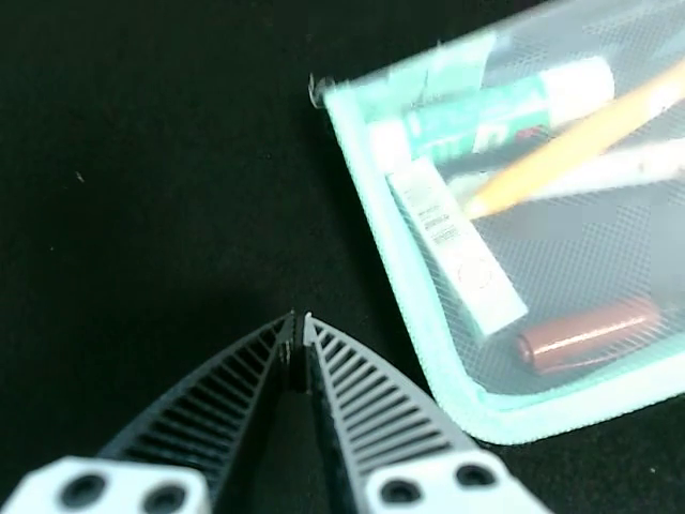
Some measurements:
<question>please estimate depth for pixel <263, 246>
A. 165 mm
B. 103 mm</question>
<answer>A.</answer>
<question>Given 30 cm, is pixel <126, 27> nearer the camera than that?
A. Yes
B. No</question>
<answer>A.</answer>
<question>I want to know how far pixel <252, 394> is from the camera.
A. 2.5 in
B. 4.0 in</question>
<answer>B.</answer>
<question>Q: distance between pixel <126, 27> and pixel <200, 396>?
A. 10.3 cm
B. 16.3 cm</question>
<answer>B.</answer>
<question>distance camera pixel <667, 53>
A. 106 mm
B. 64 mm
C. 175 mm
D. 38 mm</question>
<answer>C.</answer>
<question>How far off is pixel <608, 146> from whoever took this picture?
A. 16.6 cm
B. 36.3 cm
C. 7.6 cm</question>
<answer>A.</answer>
